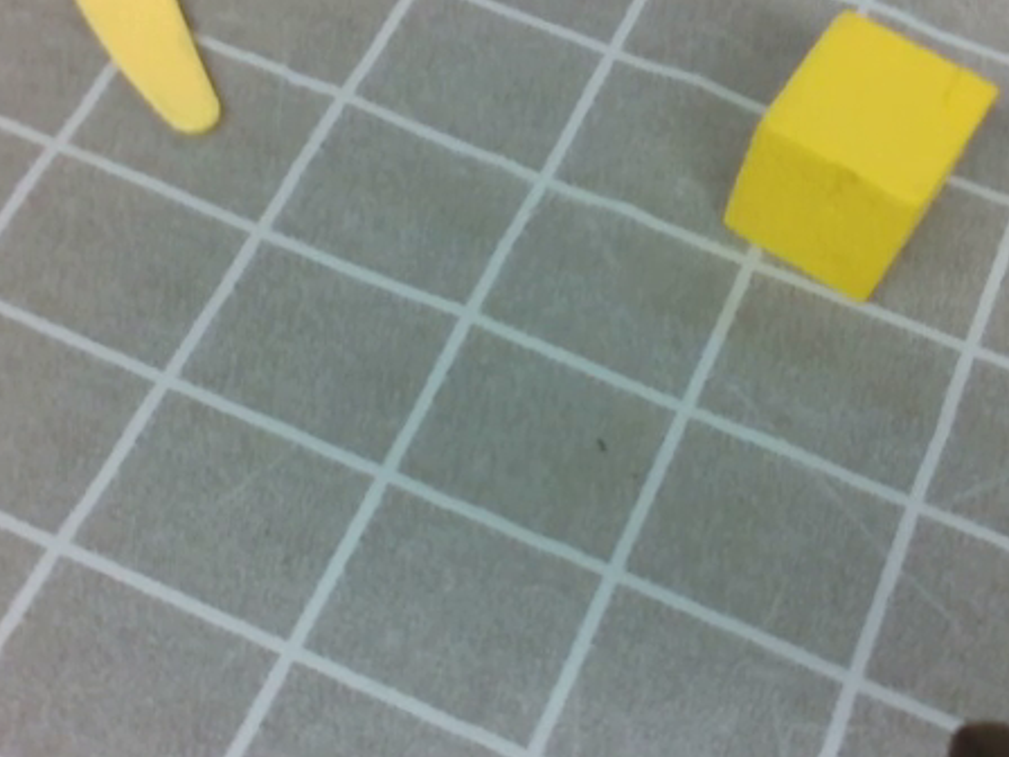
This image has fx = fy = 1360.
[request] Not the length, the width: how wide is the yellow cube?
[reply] Around 3.5 centimetres
